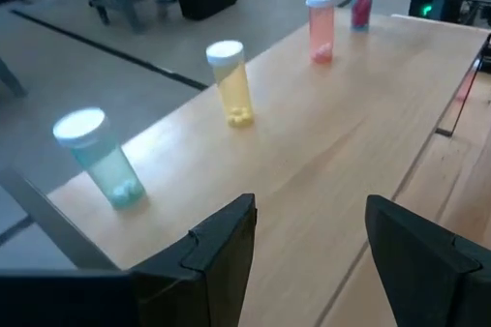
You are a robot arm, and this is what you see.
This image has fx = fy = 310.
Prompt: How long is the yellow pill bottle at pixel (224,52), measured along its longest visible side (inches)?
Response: Approx. 2.6 inches

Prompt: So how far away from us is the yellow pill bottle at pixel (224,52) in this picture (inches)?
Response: Approx. 8.5 inches

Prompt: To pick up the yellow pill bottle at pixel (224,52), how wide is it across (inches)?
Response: Approx. 0.9 inches

